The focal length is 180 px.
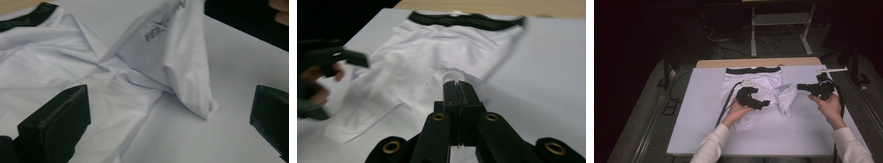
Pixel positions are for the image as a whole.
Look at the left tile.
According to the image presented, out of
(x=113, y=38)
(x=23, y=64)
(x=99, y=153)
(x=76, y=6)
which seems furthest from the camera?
(x=76, y=6)

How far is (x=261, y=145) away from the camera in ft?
0.69

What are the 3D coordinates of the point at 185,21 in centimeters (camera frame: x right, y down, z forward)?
(4.3, -6.2, 18.0)

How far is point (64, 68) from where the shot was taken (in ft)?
0.77

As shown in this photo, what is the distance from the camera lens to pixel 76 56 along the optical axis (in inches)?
9.80

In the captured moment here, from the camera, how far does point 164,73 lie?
0.19 meters

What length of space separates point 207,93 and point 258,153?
0.319 ft

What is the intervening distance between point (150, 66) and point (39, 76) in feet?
0.44

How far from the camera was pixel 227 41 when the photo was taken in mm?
369

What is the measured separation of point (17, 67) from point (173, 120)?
0.661 feet

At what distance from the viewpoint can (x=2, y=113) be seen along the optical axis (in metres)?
0.18

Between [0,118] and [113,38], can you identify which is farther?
[113,38]

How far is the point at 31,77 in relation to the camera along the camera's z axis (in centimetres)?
21.7

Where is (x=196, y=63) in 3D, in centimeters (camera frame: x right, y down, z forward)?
(5.7, -2.0, 18.9)

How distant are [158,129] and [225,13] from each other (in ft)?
1.35

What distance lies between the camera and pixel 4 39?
222mm

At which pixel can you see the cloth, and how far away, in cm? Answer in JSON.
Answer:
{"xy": [173, 44], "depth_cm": 18.1}

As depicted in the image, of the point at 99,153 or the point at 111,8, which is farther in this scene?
the point at 111,8
